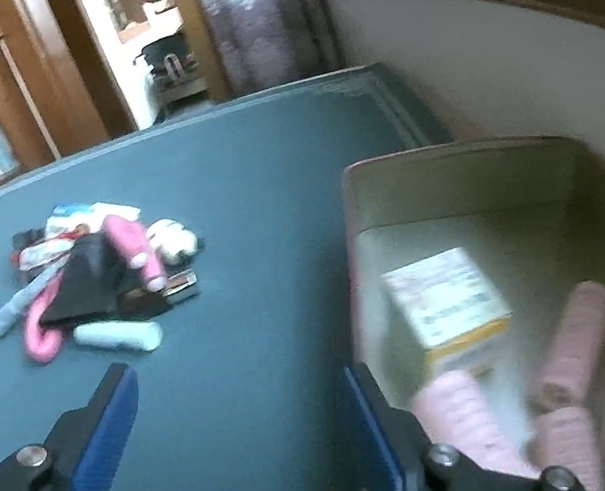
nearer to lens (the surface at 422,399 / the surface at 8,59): the surface at 422,399
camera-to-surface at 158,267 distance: 280 mm
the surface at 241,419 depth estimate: 210 mm
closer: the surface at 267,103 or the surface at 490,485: the surface at 490,485
